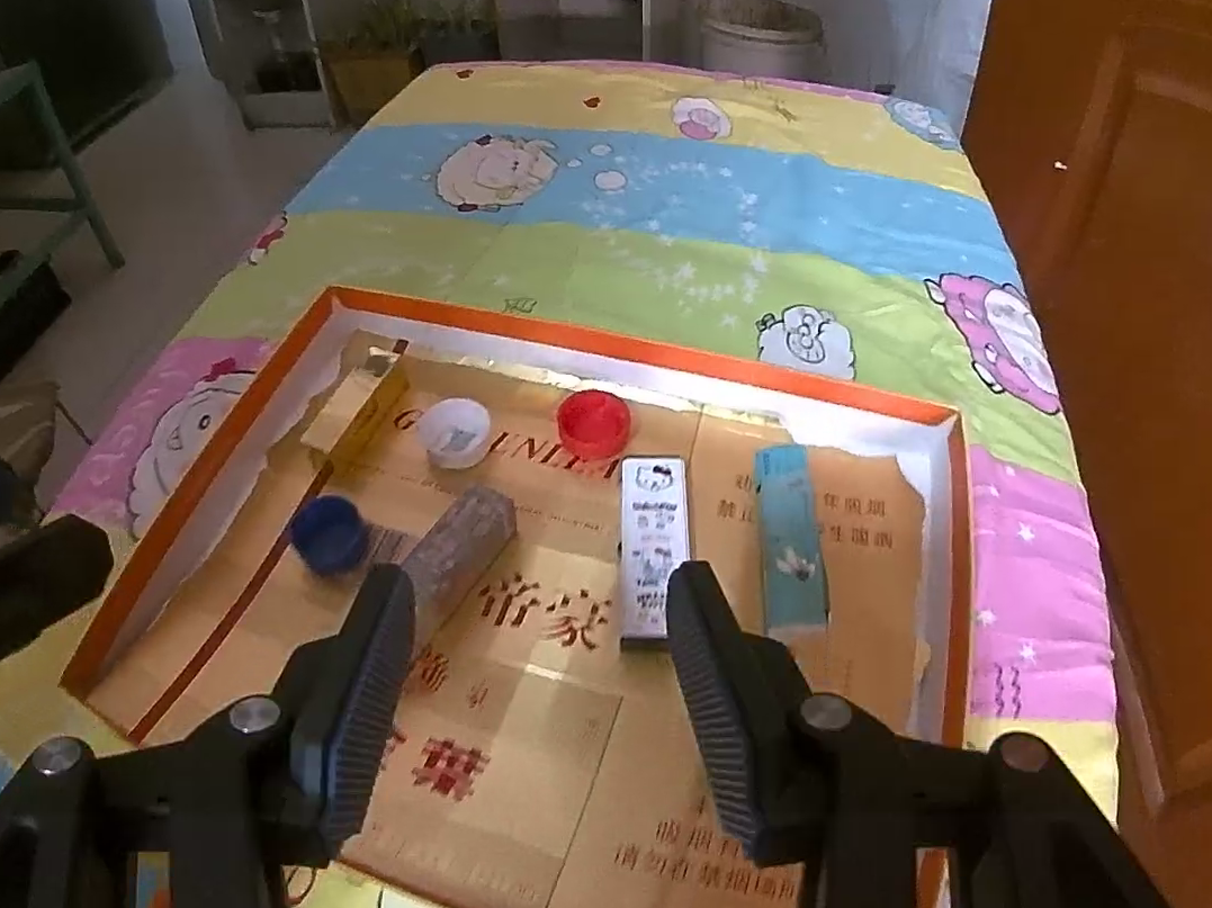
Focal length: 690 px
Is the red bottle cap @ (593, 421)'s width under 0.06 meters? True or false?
true
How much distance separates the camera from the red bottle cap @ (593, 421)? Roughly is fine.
29 centimeters
